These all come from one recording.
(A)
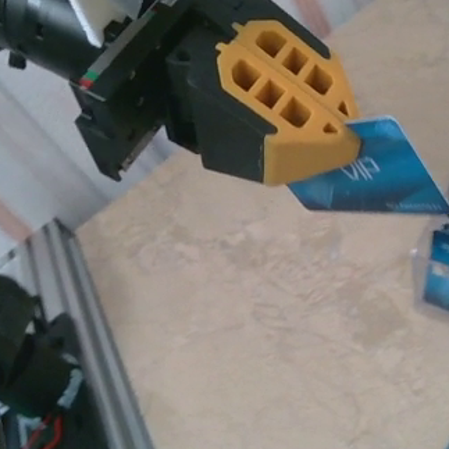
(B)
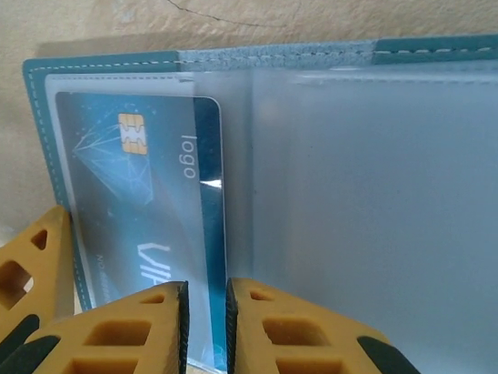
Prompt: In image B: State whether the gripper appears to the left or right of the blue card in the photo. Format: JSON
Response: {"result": "right"}

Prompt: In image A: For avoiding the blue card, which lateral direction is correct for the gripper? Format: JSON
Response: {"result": "left"}

